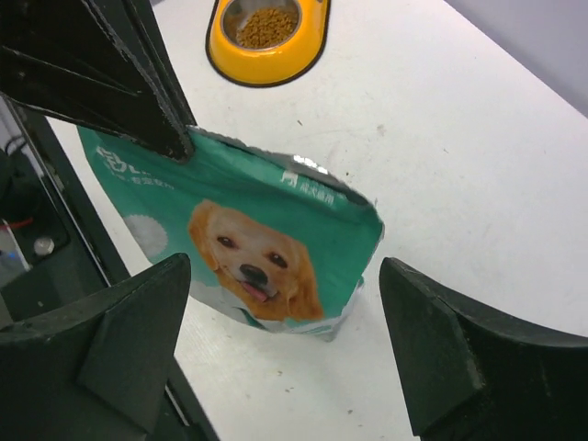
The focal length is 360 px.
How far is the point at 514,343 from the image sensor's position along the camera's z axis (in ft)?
0.208

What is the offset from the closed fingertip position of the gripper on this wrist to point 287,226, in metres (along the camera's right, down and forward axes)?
(0.000, -0.015, 0.035)

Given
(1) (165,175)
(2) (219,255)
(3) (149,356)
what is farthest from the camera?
(2) (219,255)

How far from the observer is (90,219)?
563 millimetres

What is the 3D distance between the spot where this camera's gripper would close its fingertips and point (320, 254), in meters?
0.042

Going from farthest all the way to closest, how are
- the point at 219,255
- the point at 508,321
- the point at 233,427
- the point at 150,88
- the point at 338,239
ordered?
the point at 233,427, the point at 219,255, the point at 338,239, the point at 150,88, the point at 508,321

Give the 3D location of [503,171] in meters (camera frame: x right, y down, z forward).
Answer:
(0.311, -0.071, 0.529)

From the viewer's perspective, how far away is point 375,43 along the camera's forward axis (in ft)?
2.049

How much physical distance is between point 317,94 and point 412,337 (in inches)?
21.61

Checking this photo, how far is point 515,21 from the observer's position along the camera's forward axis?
0.568m

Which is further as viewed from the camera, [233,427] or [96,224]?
[96,224]

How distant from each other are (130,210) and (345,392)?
0.347 m

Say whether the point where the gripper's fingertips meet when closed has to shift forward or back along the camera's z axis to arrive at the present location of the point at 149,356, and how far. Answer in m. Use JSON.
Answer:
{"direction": "back", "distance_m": 0.043}

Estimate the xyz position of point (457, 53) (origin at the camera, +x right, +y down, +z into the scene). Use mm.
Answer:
(279, -278, 602)

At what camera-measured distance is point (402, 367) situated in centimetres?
12.0

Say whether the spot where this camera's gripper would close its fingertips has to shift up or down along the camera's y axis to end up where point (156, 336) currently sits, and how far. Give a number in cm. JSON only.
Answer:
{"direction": "down", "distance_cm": 1.8}

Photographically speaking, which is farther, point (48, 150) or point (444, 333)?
point (48, 150)

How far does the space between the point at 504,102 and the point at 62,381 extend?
2.172ft

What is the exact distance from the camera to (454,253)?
498 millimetres

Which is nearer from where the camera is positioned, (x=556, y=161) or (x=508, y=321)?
(x=508, y=321)

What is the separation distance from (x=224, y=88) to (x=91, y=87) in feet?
1.686

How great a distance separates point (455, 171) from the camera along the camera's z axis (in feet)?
1.760

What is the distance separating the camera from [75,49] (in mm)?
128

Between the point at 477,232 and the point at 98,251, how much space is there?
1.820 ft

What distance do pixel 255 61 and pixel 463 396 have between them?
1.963 ft

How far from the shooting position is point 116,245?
545 mm

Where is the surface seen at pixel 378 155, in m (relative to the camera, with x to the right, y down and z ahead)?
(0.132, -0.098, 0.556)
